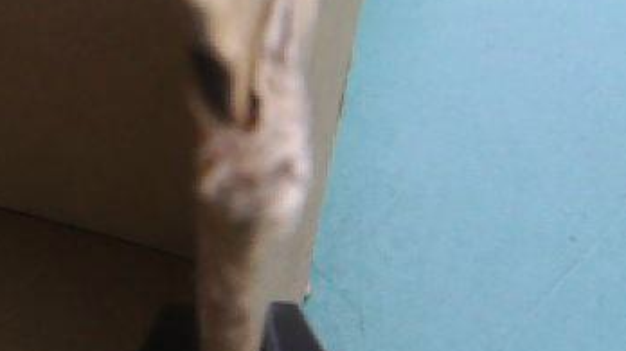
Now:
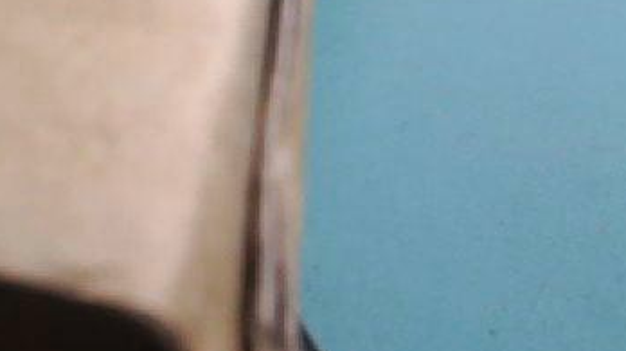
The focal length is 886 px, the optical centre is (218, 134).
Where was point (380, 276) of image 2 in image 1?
[462, 184]
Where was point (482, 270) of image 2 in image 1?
[564, 182]
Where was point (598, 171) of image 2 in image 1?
out of view
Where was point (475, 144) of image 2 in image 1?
[560, 65]
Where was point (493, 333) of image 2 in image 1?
[573, 239]
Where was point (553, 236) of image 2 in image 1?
out of view
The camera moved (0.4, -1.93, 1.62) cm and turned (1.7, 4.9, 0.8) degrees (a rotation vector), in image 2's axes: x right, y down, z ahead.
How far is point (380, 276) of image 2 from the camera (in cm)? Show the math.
Same point in image 1: (462, 184)
Lens distortion: small
Without the rotation = (462, 184) rotated by (-1.7, -4.9, -0.8) degrees = (383, 206)
Parallax in y = 206 - 276 = -70 px
Pixels from centre = 206 - 134 = 72 px
Depth = (focal length * move down - pixels from centre * move ahead) / parallax = (886 * (-1.93) - 72 * 1.62) / (-70) = (-1709.98 - 116.64) / (-70) = -1826.62 / (-70) = 26.1 cm
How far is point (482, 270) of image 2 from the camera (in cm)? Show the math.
Same point in image 1: (564, 182)
Lens distortion: small
Without the rotation = (564, 182) rotated by (-1.7, -4.9, -0.8) degrees = (481, 202)
Parallax in y = 202 - 270 = -68 px
Pixels from centre = 202 - 134 = 68 px
Depth = (focal length * move down - pixels from centre * move ahead) / parallax = (886 * (-1.93) - 68 * 1.62) / (-68) = (-1709.98 - 110.16) / (-68) = -1820.14 / (-68) = 26.8 cm
